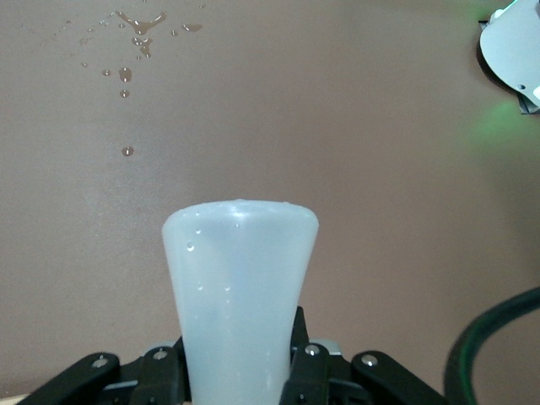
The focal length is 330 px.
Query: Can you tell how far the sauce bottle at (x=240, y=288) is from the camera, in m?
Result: It's 0.115 metres away.
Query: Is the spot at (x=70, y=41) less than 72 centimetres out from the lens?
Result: Yes
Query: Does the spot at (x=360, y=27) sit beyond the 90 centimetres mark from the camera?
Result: No
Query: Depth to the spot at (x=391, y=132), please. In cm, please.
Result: Depth: 42.5 centimetres.
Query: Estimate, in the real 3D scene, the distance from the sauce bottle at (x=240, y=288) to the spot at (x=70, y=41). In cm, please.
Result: I get 39.0 centimetres.
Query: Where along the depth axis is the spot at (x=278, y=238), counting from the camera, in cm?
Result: Somewhere near 12.0 centimetres.
